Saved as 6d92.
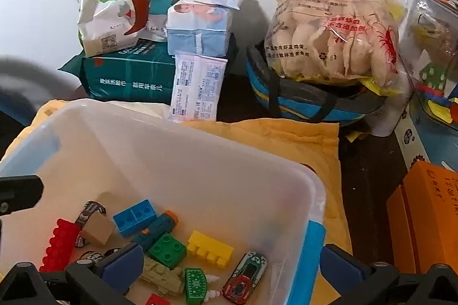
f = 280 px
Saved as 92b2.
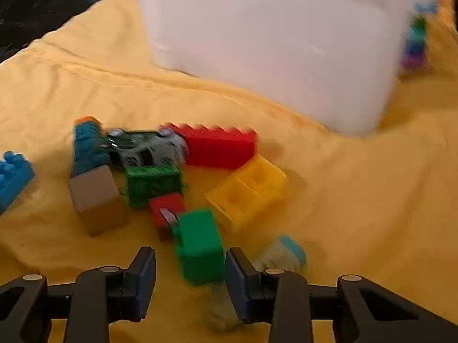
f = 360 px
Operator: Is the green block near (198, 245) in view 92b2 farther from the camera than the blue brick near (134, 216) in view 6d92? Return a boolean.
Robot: false
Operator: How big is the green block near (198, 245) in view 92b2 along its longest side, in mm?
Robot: 42 mm
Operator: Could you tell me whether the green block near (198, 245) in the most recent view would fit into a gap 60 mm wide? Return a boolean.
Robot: true
